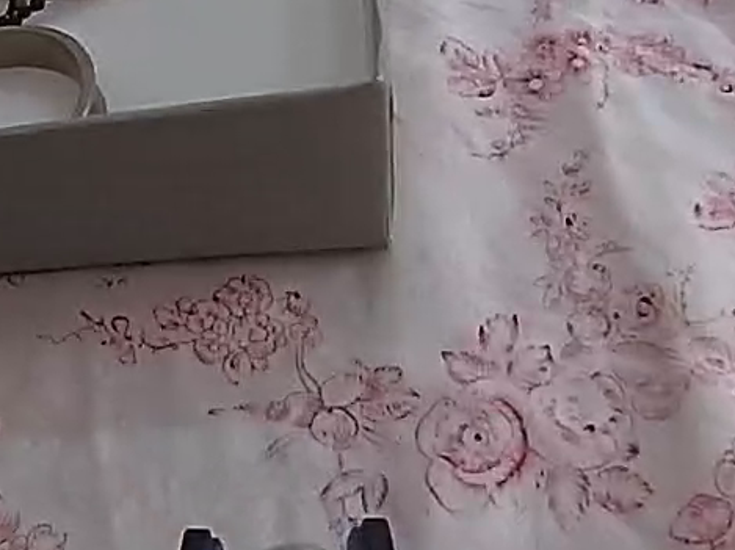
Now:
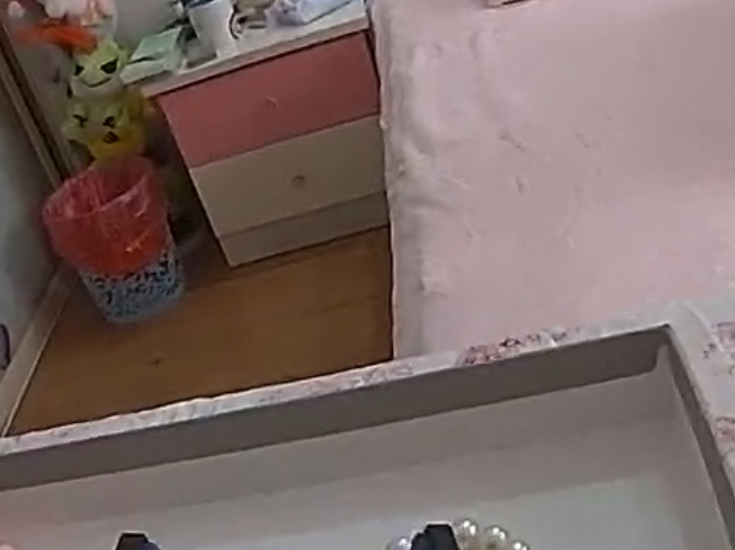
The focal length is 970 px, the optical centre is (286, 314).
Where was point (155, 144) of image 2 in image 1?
out of view
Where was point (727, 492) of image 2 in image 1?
out of view
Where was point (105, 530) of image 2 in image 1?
out of view
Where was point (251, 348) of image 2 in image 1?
out of view
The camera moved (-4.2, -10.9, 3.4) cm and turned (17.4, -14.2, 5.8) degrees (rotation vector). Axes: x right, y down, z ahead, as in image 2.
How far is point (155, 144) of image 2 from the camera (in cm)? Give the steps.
Same point in image 1: out of view, so can't triangulate
Estimated depth ≈ 210.5 cm
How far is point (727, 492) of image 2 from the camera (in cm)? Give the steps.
Same point in image 1: out of view, so can't triangulate
Estimated depth ≈ 21.6 cm
